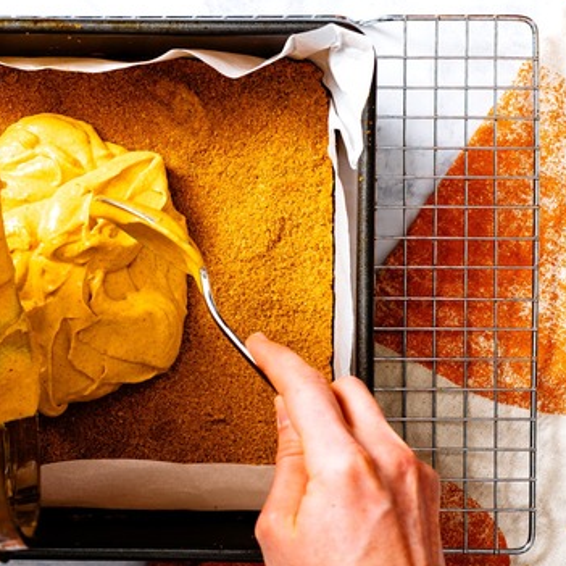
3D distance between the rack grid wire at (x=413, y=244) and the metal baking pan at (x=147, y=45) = 6.4 in
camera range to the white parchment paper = 24.3 in
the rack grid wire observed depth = 26.1 in
